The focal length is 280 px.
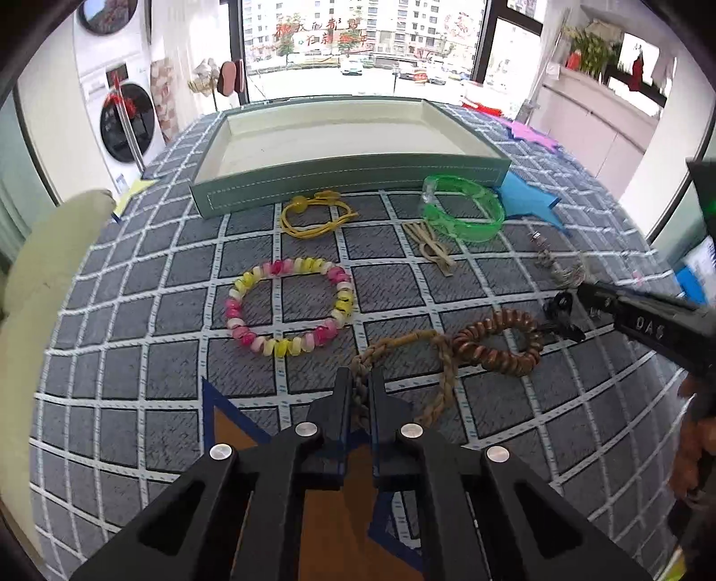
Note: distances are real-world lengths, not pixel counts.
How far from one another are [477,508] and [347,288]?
15.6 cm

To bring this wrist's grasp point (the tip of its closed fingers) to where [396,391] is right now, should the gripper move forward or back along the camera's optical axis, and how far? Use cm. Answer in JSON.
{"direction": "forward", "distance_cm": 3.0}

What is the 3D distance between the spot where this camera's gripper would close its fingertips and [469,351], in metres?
0.077

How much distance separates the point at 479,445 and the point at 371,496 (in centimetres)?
7.1

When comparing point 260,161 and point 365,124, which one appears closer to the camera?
point 260,161

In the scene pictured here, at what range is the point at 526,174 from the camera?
0.337 metres

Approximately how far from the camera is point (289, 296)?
0.630ft

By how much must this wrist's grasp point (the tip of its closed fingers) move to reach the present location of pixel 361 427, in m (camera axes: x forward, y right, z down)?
(0.013, 0.001, 0.033)

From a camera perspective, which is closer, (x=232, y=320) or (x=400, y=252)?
(x=232, y=320)

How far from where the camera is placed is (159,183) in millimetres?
279

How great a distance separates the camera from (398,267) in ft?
0.699

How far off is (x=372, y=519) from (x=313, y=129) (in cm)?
44.3

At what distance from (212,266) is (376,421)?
188 millimetres

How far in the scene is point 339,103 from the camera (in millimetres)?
338

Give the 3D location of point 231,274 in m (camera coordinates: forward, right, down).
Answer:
(0.200, -0.102, -0.024)

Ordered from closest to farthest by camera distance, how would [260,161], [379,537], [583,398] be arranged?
[379,537], [583,398], [260,161]

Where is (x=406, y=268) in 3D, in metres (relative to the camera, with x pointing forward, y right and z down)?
(0.213, 0.035, -0.029)

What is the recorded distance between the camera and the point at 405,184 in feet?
0.854

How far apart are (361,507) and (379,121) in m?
0.470

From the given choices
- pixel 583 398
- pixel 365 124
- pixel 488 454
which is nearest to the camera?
pixel 488 454

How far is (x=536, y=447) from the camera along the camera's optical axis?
0.140 metres

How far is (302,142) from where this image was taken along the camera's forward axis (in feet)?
1.048

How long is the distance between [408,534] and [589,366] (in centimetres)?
19.4

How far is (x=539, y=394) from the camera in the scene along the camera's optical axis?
0.524ft

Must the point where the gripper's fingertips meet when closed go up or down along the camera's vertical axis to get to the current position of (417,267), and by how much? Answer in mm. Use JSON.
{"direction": "up", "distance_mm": 65}

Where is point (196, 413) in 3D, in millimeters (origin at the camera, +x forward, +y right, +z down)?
(142, -103, 68)

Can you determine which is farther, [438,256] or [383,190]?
[383,190]
